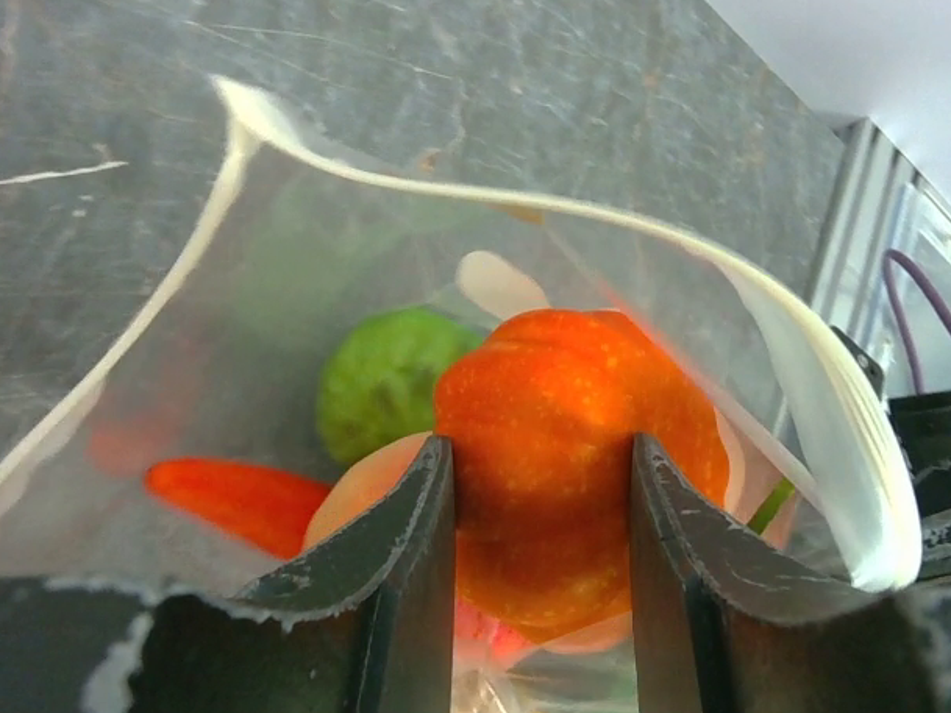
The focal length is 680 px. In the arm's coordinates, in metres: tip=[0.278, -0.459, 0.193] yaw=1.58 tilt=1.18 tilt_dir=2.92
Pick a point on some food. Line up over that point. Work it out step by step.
Food: pixel (400, 350)
Where the gripper would land: (546, 448)
Offset right in the picture ≈ -0.004 m
Offset up in the picture ≈ 0.047 m
Picture right, in the arm's axes = (cos(yaw), sin(yaw)) = (cos(1.58), sin(1.58)) = (-0.009, 1.000)
Picture up, in the arm's axes = (-sin(yaw), cos(yaw)) = (-1.000, -0.009)
Move = offset right × picture right + offset up × picture up = -0.004 × (-0.009, 1.000) + 0.047 × (-1.000, -0.009) = (-0.047, -0.004) m
Target = tip + move = (0.278, -0.459) + (-0.047, -0.004) = (0.231, -0.463) m
Length of the move = √((-0.047)² + (-0.004)²) = 0.047 m
Lined up before the move (within 0.02 m)? 0.047 ≥ 0.02, so no
